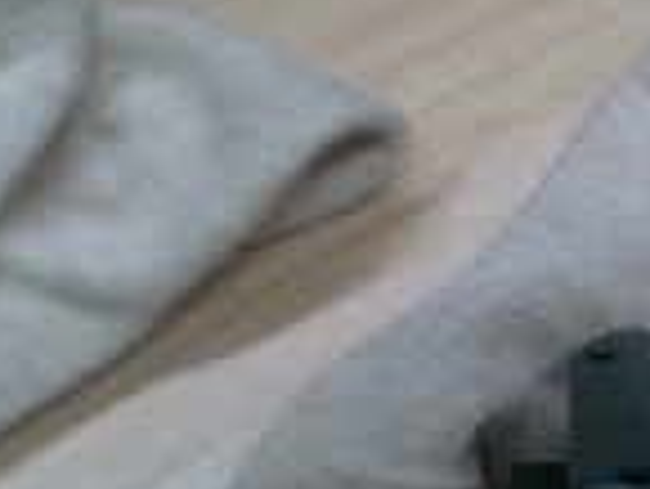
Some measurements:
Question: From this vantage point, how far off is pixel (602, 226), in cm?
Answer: 10.3 centimetres

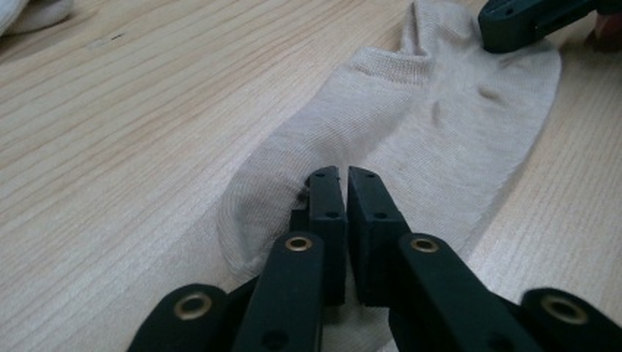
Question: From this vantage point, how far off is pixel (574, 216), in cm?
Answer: 12.3 centimetres

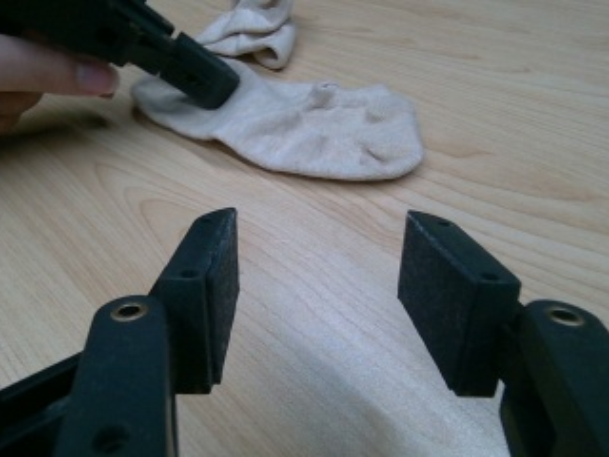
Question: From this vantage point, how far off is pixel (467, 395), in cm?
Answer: 8.3 centimetres

